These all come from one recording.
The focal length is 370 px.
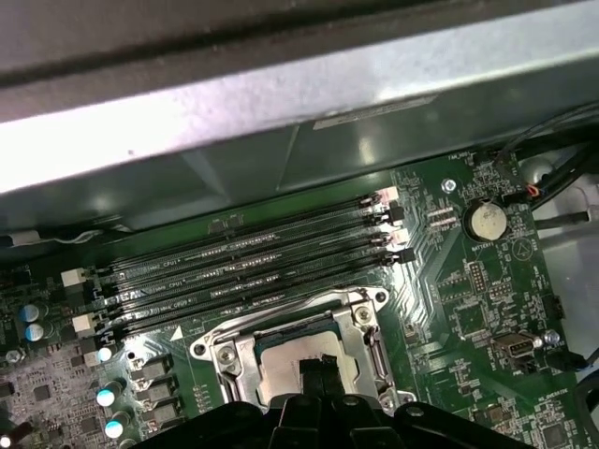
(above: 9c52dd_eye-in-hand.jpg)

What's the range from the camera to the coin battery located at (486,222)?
7.6 in
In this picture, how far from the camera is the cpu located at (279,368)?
7.0 in
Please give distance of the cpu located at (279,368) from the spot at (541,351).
5.7 in
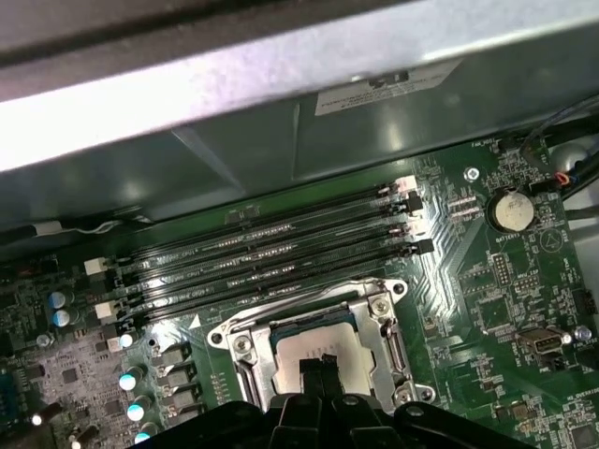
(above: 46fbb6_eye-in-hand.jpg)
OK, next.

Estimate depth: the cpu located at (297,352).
7.0 in
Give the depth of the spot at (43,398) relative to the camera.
7.1 in
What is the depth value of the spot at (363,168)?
7.3 in
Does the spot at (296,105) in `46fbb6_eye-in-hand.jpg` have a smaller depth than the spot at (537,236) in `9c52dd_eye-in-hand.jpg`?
yes
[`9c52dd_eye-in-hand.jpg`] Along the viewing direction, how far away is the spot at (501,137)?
7.7 in
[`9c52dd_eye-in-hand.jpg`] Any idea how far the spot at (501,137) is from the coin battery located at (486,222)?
1.8 in
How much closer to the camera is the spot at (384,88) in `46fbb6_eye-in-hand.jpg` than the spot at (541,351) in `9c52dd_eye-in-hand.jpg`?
4.8 in
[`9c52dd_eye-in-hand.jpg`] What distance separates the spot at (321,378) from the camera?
5.5 in
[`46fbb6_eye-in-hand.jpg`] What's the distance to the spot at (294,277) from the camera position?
7.3 in
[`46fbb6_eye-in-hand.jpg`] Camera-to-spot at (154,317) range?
7.2 in
